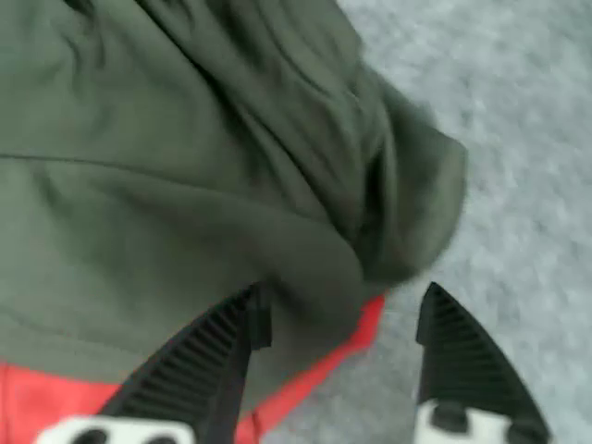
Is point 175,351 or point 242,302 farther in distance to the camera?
point 242,302

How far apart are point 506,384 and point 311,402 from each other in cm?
11.0

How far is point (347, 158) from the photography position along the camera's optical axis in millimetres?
140

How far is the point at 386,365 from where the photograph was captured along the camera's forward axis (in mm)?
170

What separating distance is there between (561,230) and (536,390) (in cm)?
6.4

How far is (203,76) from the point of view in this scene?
147 millimetres

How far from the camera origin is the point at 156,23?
14.6 cm

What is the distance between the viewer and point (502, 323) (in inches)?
6.36

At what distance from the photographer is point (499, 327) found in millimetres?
162

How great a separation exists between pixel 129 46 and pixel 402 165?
4.14 inches

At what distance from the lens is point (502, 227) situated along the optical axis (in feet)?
0.514

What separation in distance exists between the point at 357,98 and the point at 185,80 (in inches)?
2.39

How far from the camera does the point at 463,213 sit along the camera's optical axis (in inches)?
6.20

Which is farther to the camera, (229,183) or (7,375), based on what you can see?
(7,375)

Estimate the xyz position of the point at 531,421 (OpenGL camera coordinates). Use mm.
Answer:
(42, -35, -74)

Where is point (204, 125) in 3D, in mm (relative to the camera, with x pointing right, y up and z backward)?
(-32, 35, -148)

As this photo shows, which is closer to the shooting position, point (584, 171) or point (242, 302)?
point (242, 302)

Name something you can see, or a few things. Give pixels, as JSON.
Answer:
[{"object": "olive shirt", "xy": [185, 166]}]
